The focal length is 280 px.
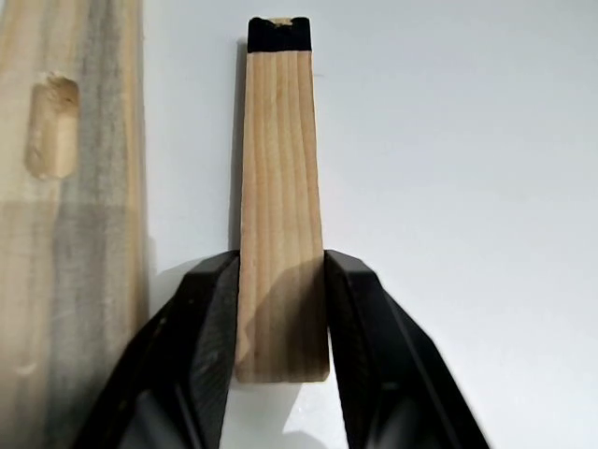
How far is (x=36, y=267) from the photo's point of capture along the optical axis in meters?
0.08

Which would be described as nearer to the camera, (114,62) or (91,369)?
(91,369)

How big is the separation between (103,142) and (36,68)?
0.04 m

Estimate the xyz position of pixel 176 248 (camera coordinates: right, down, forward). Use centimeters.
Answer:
(-4.4, 0.3, 10.6)

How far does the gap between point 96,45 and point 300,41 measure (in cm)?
7.8

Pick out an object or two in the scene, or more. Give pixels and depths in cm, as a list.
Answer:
- short crossbar (278, 167): 10.5 cm

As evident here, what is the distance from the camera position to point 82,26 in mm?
103

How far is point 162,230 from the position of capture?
107 millimetres

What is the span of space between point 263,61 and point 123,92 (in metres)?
0.06

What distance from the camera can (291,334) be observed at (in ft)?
0.28

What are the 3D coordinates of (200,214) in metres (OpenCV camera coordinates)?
(-0.037, -0.010, 0.111)

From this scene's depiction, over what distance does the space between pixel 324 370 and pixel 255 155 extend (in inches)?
3.03

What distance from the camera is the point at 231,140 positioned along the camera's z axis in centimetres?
12.1

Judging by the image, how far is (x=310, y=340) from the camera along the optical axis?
0.283 feet

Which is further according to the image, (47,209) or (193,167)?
(193,167)

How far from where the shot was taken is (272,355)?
0.09m

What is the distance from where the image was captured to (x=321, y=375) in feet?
0.27

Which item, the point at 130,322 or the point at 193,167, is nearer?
the point at 130,322
